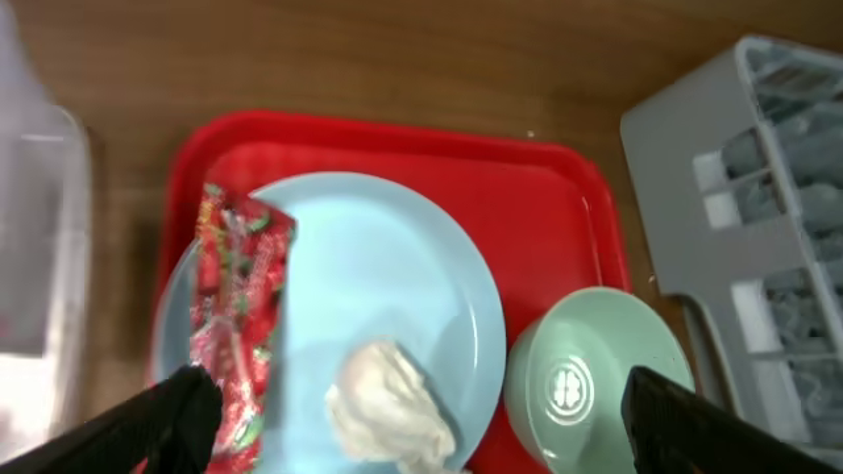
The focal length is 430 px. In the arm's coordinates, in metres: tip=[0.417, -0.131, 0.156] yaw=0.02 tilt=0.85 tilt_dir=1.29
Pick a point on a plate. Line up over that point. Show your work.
Plate: pixel (390, 275)
Spot straight below the gripper: (330, 389)
Offset right in the image ≈ 0.031 m
Offset up in the image ≈ 0.067 m
Image right, in the arm's axes = (cos(yaw), sin(yaw)) = (cos(0.02), sin(0.02)) = (1.000, 0.020)
Image up, in the arm's axes = (-sin(yaw), cos(yaw)) = (-0.020, 1.000)
Move = offset right × image right + offset up × image up = 0.031 × (1.000, 0.020) + 0.067 × (-0.020, 1.000) = (0.030, 0.068) m
Goal = tip + move = (0.417, -0.131) + (0.030, 0.068) = (0.447, -0.063) m
Distance to move = √(0.030² + 0.068²) = 0.074 m
Already lined up (within 0.02 m)? 0.074 ≥ 0.02, so no
